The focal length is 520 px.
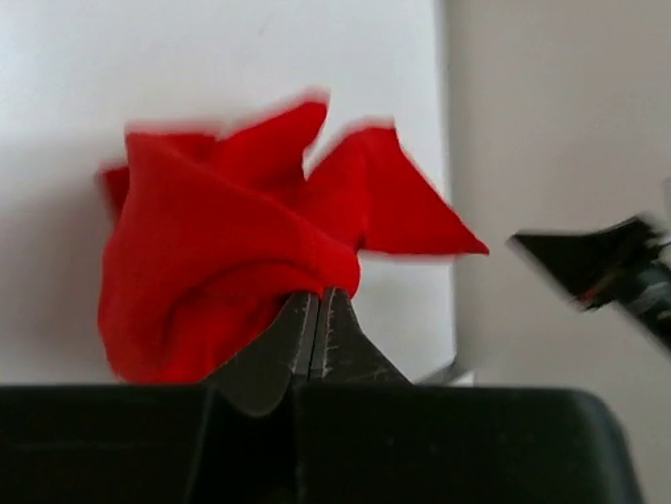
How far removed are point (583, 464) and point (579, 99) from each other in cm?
83.2

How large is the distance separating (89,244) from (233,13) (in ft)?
0.919

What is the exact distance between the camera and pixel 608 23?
713 mm

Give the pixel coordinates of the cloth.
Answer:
(219, 248)

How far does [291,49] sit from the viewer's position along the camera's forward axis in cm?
59.4

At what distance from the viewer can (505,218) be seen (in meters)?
0.846

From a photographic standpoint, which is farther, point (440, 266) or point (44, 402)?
point (440, 266)

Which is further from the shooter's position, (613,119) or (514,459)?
(613,119)

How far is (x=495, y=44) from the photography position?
0.823 meters

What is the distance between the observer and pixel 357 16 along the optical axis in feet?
2.261

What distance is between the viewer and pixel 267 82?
56.8 centimetres

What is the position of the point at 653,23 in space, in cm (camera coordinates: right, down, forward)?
(42.7, -30.7, 67.7)

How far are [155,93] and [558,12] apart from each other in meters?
0.611

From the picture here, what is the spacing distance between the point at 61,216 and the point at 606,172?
69.8 cm

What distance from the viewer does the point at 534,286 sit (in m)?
0.828

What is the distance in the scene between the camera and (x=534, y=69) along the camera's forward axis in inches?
31.01

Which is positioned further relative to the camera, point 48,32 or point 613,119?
point 613,119

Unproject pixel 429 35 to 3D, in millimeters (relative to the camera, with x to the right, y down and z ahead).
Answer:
(154, -354, 834)
